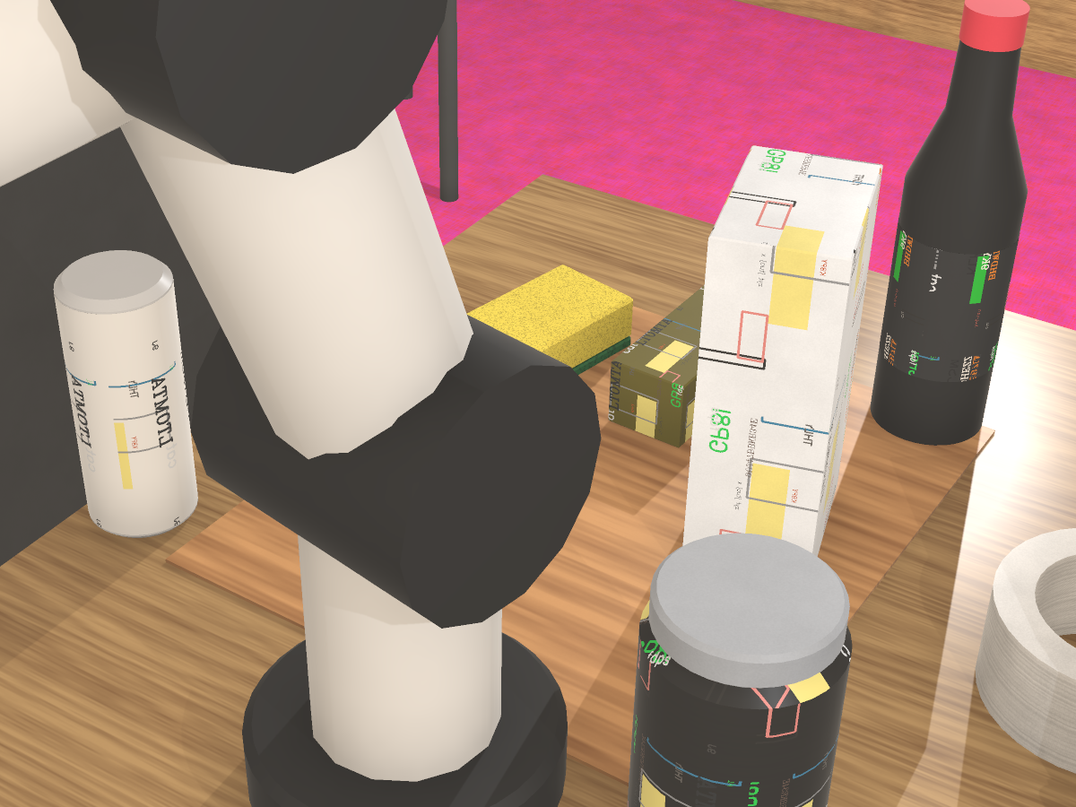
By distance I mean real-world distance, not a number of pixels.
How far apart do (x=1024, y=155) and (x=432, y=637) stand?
2381mm

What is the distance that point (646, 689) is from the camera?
2.025ft

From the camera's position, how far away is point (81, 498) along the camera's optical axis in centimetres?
120.8

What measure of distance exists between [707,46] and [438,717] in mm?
2646

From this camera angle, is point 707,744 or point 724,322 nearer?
point 707,744

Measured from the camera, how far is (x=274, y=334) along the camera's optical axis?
0.530 metres

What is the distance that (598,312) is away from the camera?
0.962 metres

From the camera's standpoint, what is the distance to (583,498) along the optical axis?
2.067 ft

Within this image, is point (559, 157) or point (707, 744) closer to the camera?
point (707, 744)

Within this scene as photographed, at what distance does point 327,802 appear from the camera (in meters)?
0.657

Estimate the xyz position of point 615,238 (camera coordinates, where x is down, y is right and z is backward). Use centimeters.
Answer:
(-10.5, 4.9, -110.3)

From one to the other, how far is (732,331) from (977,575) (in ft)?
0.625

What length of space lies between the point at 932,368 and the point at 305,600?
391mm

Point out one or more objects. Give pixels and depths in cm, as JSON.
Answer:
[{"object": "jar", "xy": [739, 677], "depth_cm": 58.6}, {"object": "bottle", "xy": [956, 242], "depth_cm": 85.1}]

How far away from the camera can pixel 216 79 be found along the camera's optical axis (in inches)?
16.67

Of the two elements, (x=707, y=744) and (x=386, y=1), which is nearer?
(x=386, y=1)

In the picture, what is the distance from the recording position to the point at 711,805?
0.618 m

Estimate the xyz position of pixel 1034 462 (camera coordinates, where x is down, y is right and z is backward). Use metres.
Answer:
(0.031, 0.259, -0.910)
